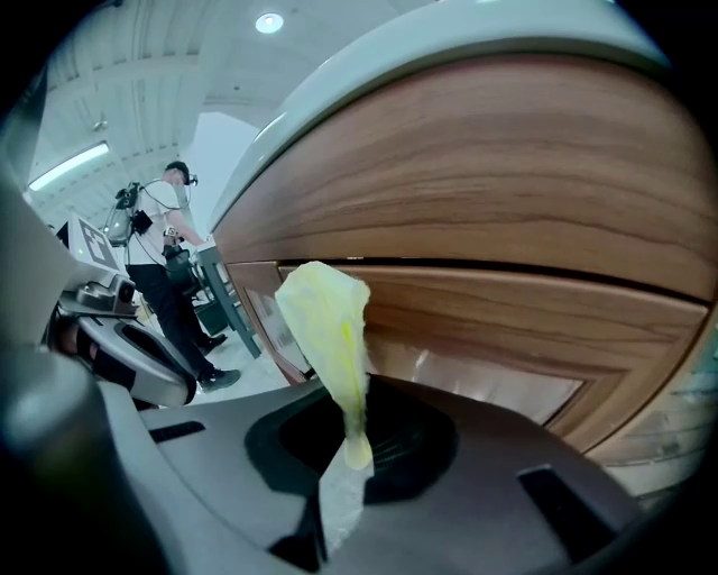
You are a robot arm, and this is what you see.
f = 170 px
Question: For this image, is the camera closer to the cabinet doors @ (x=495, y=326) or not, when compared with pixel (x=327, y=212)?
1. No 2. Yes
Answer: 2. Yes

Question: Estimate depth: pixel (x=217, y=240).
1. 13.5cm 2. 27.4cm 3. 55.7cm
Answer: 2. 27.4cm

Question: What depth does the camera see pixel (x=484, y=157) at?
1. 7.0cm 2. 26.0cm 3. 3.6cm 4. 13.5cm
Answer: 3. 3.6cm

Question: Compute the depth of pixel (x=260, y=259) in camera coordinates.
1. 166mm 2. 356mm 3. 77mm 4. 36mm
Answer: 1. 166mm

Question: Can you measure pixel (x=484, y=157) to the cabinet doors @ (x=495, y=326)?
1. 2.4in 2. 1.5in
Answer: 1. 2.4in

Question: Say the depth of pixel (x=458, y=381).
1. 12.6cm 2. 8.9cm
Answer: 2. 8.9cm

